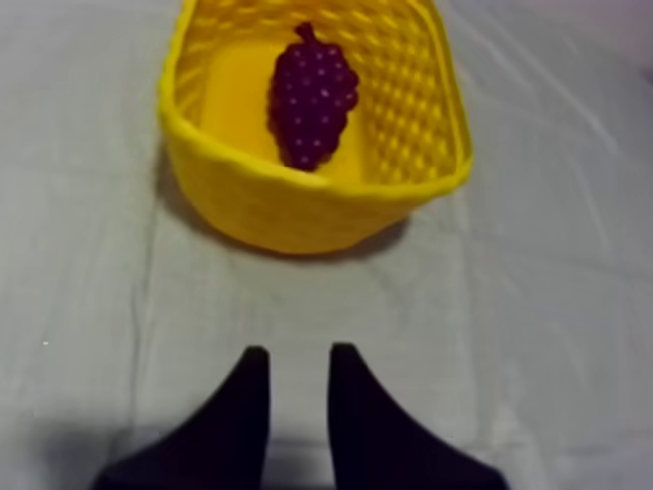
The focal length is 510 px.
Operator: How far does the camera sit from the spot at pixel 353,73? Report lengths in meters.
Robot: 0.358 metres
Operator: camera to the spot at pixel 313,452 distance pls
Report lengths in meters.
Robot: 0.283 metres
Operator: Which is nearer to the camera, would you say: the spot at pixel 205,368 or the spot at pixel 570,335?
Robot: the spot at pixel 205,368
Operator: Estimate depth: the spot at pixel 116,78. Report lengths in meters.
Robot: 0.351 metres
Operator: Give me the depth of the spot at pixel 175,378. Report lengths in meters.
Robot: 0.278 metres
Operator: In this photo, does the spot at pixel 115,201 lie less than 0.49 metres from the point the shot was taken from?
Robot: yes
